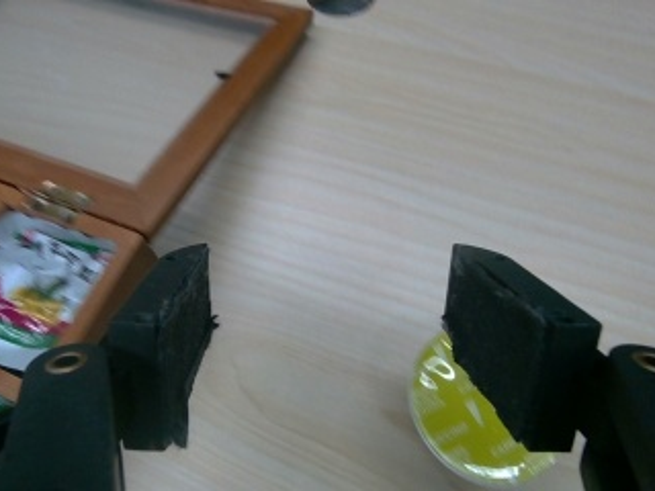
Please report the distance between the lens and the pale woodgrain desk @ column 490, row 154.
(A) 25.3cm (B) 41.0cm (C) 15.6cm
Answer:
(A) 25.3cm
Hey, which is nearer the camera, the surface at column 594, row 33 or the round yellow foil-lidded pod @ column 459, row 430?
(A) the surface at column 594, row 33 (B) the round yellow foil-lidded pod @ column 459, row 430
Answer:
(B) the round yellow foil-lidded pod @ column 459, row 430
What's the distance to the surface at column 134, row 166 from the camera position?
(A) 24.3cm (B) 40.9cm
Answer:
(A) 24.3cm
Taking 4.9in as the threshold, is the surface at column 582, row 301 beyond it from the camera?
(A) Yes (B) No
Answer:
(A) Yes
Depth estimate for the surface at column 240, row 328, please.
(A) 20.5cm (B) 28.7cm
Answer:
(A) 20.5cm
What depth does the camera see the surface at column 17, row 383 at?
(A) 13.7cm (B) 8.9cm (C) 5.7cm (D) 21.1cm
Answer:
(A) 13.7cm
